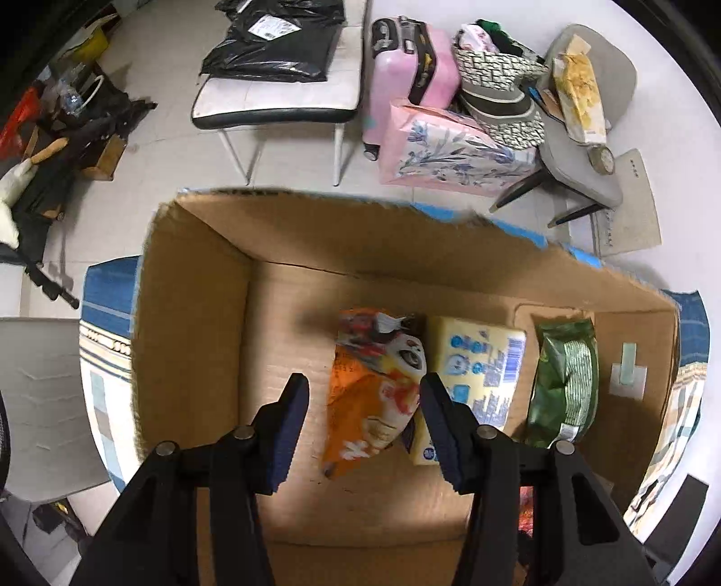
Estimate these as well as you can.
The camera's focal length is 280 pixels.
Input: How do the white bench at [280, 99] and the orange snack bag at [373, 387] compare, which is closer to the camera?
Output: orange snack bag
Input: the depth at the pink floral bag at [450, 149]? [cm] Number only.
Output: 65.7
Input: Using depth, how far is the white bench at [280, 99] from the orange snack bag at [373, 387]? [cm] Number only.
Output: 63.6
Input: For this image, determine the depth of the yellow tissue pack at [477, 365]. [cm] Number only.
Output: 14.2
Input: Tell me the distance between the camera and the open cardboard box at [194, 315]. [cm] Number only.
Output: 10.7
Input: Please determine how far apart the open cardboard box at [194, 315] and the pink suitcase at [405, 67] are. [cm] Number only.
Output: 69.5
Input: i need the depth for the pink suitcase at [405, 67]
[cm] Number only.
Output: 47.0
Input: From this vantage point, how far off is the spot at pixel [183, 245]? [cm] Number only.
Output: 9.0
